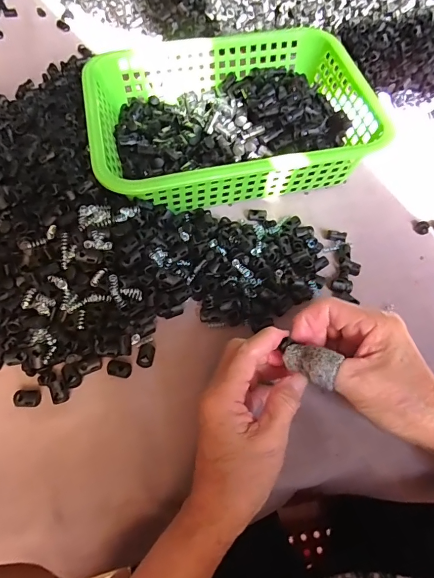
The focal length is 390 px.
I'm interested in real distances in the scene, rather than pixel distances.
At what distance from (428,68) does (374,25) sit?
0.358 ft

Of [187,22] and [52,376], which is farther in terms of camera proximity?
[187,22]

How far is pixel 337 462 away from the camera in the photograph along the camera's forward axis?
1.046 feet

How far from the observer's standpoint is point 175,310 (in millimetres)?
367

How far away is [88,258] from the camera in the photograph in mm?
333

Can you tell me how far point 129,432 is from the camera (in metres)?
0.314

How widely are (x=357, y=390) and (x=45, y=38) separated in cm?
67.2

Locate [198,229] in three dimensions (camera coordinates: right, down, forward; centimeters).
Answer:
(-1.8, -5.9, 38.5)

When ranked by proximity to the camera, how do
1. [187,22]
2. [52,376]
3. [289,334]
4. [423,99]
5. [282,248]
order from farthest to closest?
[187,22], [423,99], [282,248], [52,376], [289,334]

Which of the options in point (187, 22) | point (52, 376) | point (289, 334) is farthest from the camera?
point (187, 22)

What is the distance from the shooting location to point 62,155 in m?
0.415

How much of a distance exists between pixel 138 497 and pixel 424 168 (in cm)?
48.6

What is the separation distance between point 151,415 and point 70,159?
286mm

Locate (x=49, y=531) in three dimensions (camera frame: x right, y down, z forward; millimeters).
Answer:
(-126, 182, 290)

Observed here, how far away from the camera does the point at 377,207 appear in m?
0.438

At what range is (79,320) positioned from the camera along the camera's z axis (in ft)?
1.105

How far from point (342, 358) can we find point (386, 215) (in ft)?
0.788

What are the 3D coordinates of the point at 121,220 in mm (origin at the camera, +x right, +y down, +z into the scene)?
(-88, -64, 357)

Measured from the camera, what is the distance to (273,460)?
0.250 metres

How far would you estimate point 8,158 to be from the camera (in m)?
0.397

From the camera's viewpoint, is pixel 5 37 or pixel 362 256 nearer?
pixel 362 256

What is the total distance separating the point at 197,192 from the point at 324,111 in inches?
7.49

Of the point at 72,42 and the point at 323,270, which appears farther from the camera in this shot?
the point at 72,42
